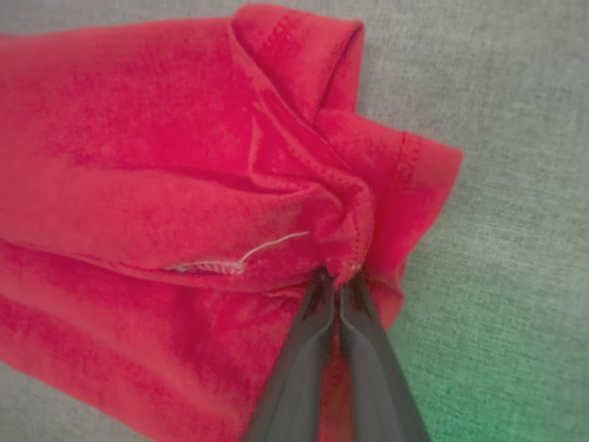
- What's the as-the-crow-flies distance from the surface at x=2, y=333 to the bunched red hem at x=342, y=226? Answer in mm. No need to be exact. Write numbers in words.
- One hundred forty-six millimetres.
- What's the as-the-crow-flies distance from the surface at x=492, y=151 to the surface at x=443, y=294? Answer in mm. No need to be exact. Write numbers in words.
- Forty-nine millimetres.
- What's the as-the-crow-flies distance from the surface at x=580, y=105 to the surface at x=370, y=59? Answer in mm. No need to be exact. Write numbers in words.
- Seventy-two millimetres.
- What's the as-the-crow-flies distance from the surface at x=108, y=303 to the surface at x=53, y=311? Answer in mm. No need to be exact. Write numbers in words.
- Twenty-eight millimetres.
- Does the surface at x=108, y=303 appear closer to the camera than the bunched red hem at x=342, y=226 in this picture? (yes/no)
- No.
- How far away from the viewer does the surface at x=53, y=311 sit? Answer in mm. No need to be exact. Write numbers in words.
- One hundred twenty-two millimetres.
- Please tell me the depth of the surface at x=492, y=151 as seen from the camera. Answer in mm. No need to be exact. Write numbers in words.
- Ninety-one millimetres.
